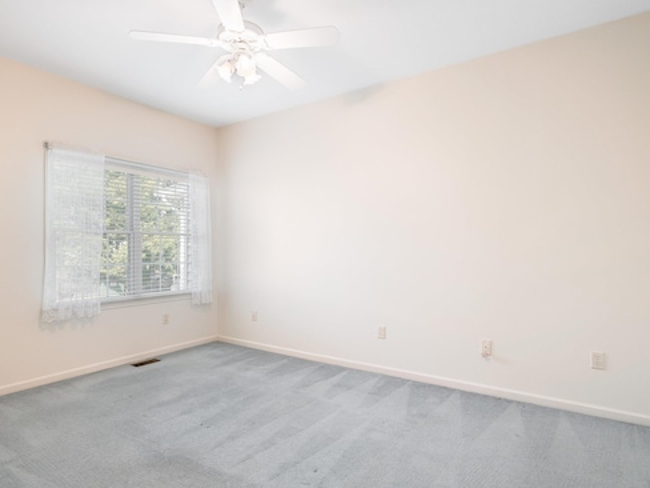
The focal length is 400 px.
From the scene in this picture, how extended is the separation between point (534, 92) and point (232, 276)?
11.6ft

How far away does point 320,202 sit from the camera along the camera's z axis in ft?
13.4

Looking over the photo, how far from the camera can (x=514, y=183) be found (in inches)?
122

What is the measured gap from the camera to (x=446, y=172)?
11.1 feet

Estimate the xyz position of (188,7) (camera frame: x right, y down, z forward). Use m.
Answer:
(-0.87, -1.49, 2.49)

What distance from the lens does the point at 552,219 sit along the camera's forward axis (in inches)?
117

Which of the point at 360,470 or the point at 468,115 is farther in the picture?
the point at 468,115

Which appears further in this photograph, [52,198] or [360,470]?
[52,198]

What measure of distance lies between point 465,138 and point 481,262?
1.01 meters

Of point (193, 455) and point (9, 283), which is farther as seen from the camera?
point (9, 283)

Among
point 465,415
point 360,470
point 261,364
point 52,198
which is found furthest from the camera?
point 261,364

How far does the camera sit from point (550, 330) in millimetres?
2956

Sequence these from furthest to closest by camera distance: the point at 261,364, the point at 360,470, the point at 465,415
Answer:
the point at 261,364, the point at 465,415, the point at 360,470

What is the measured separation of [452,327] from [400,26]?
2316 millimetres

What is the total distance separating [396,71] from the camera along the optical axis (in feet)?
11.3

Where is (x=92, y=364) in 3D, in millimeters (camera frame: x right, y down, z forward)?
(-2172, 1128, 3553)

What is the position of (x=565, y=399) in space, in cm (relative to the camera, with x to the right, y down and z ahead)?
(170, 111, 289)

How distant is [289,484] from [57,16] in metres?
3.15

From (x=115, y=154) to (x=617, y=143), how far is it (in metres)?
4.14

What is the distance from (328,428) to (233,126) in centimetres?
359

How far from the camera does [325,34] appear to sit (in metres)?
2.24

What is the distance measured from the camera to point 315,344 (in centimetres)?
408

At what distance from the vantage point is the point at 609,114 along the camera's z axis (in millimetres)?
2807
